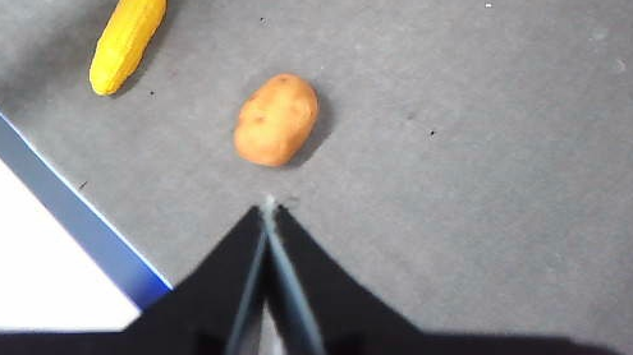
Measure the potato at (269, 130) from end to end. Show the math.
Real span: about 8.6 cm
Endpoints: (254, 162), (297, 76)
Span in pixels = sqrt((297 - 254)^2 + (162 - 76)^2) = 96 px
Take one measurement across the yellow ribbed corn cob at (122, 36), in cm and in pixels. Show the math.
Real span: about 4.3 cm
Endpoints: (105, 28), (145, 48)
Span in pixels = sqrt((145 - 105)^2 + (48 - 28)^2) = 45 px
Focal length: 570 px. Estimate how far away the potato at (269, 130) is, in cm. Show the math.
Depth = focal length * real span / span in pixels = 570 * 8.6 / 96 = 51.1 cm
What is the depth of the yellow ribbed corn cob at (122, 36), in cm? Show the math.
Depth = focal length * real span / span in pixels = 570 * 4.3 / 45 = 54.5 cm
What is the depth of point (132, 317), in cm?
47.8
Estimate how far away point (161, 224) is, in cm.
51.3
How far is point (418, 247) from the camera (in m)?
0.474
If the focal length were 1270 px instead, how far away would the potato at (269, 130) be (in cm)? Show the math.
Depth = focal length * real span / span in pixels = 1270 * 8.6 / 96 = 113.8 cm
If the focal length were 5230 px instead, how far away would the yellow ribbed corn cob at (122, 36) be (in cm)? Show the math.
Depth = focal length * real span / span in pixels = 5230 * 4.3 / 45 = 499.8 cm
